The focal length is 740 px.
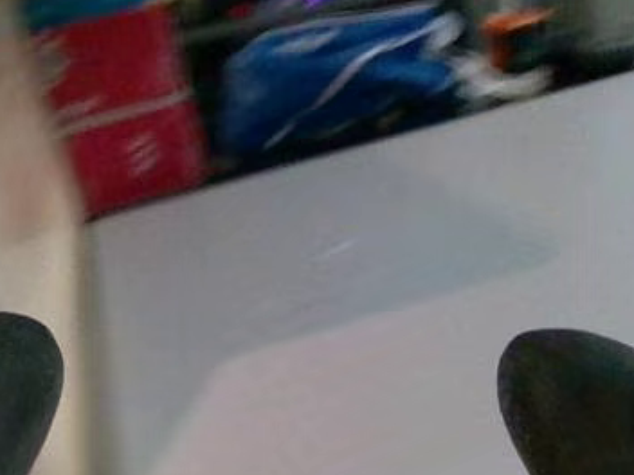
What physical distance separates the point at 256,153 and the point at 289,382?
563mm

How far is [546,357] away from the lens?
0.098 metres

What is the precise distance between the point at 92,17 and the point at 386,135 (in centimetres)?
38.3

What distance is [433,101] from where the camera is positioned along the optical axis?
3.055 feet

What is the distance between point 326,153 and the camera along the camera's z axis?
0.948 metres

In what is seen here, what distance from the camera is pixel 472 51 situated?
0.980 metres

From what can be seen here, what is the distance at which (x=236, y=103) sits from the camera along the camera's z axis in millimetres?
924

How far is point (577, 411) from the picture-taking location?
91 mm

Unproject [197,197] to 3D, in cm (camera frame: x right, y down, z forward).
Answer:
(-13.6, -4.5, 82.0)

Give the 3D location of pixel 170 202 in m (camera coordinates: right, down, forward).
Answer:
(-0.167, -0.040, 0.824)

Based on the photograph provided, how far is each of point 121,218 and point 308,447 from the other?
53.0 cm

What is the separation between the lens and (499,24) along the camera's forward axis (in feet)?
3.223

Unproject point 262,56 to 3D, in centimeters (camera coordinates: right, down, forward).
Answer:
(-6.9, -22.1, 91.1)

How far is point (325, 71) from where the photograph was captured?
2.904 feet

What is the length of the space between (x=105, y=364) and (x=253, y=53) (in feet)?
1.839

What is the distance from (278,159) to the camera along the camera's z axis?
924 mm
